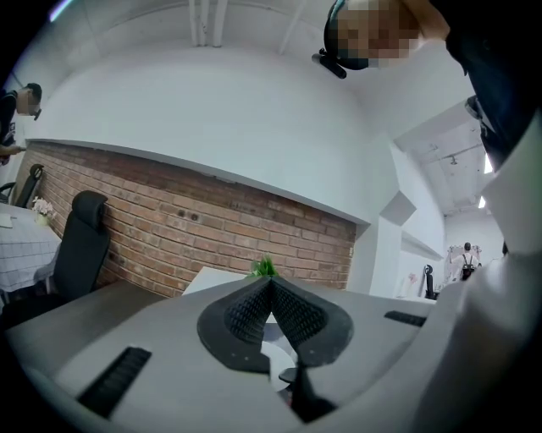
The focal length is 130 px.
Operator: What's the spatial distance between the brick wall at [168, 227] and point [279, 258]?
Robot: 23.2 inches.
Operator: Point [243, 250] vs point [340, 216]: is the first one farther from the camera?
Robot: No.
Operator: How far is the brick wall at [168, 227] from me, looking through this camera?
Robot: 20.7 inches.
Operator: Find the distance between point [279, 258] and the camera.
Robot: 26.3 inches.
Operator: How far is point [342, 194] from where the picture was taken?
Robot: 27.3 inches.
